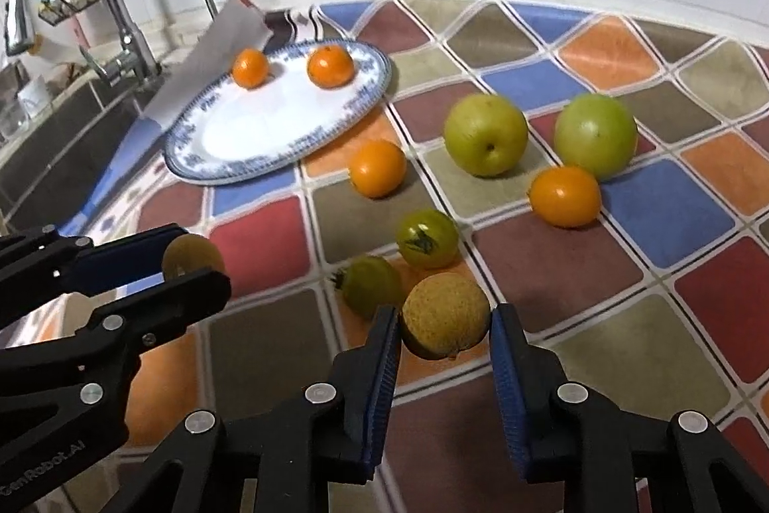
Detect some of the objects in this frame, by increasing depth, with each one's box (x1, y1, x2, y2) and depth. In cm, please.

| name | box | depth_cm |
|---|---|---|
| green tomato | [333, 256, 404, 321] | 17.7 |
| green tomato | [396, 209, 459, 269] | 18.9 |
| orange tomato | [528, 166, 602, 228] | 19.7 |
| green apple | [554, 94, 638, 181] | 20.7 |
| green apple | [444, 94, 528, 177] | 21.8 |
| orange tomato | [349, 140, 407, 198] | 23.0 |
| blue and white plate | [164, 40, 392, 185] | 32.2 |
| orange tomato | [307, 45, 355, 89] | 32.6 |
| orange tomato | [231, 48, 269, 90] | 35.3 |

